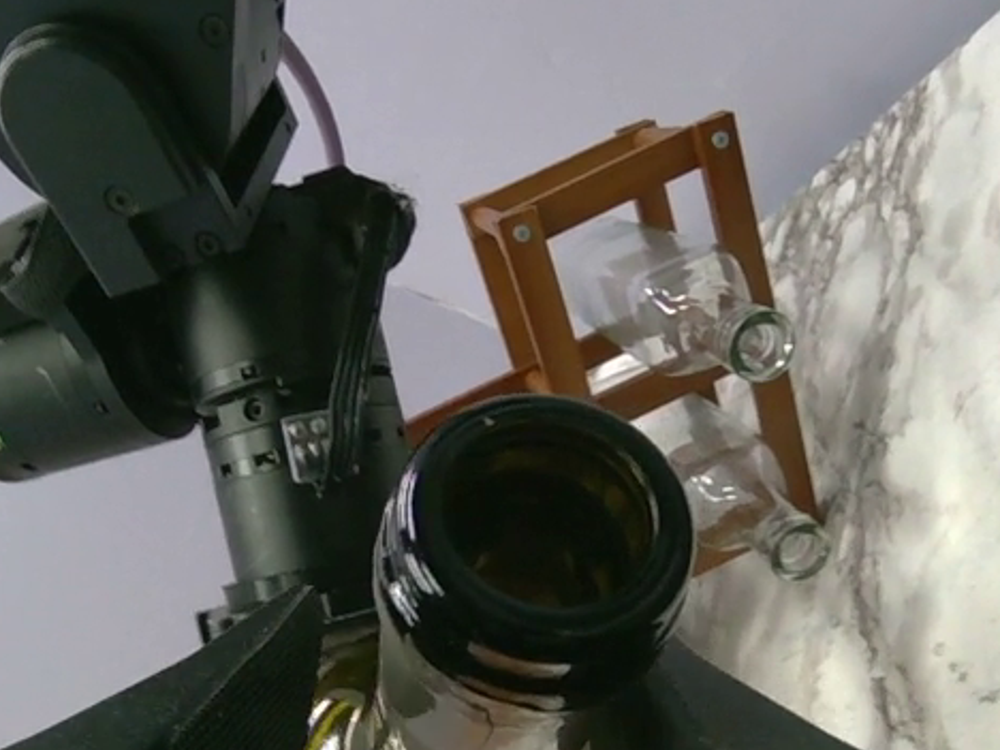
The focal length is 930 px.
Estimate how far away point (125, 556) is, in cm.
73.6
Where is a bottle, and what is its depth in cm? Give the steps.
Pixel: (652, 287)
Edge pixels: (650, 368), (690, 244)
Size in the image = sqrt((690 - 650)^2 + (368 - 244)^2) = 130 px
Real size: about 6.3 cm
Depth = focal length * real size / size in the image = 930 * 6.3 / 130 = 45.1 cm
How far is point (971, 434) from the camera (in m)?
0.44
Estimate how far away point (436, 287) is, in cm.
93.4
